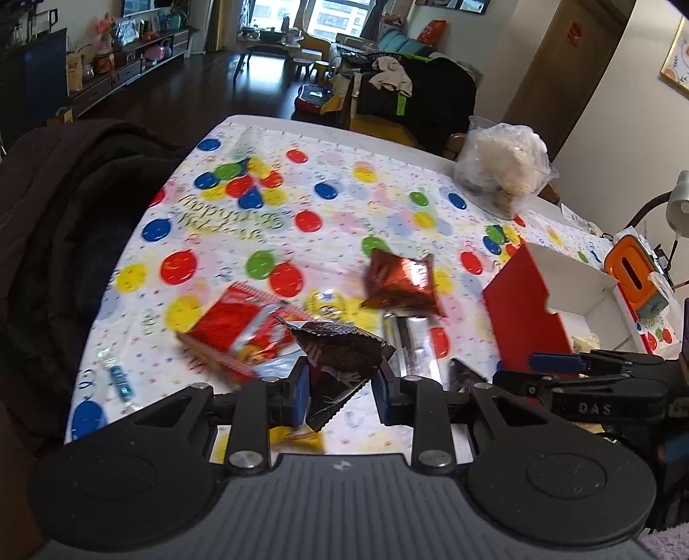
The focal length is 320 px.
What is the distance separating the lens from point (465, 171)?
627mm

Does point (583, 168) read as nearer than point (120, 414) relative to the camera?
No

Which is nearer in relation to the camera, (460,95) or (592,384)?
(592,384)

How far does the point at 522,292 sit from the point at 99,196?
600 millimetres

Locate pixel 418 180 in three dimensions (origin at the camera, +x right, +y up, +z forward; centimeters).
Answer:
(15.8, 21.7, 62.0)

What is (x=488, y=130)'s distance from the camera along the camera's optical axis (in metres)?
0.55

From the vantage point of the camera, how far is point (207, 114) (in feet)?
6.93

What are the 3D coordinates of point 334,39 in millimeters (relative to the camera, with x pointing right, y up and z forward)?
(-94, 3577, 3651)

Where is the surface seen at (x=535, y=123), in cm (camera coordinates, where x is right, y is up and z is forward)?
(153.5, 129.3, 196.4)

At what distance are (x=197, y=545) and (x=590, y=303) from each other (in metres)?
0.66

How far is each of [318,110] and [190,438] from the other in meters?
2.69

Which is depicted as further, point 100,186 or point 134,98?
point 134,98

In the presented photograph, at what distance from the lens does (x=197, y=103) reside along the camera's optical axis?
221.6cm

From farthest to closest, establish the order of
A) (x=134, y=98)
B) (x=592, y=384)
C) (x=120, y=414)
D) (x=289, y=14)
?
(x=289, y=14) > (x=134, y=98) > (x=120, y=414) > (x=592, y=384)

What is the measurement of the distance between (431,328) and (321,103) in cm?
253.4

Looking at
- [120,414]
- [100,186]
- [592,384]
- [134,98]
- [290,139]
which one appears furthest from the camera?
[134,98]

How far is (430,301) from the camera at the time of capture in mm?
367

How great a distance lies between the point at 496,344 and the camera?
39.6 cm

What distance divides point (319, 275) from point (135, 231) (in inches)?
9.87

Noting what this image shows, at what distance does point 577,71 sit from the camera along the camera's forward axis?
1580 mm

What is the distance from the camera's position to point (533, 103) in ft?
6.01

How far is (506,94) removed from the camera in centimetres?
182.6

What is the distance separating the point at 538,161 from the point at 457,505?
686 millimetres
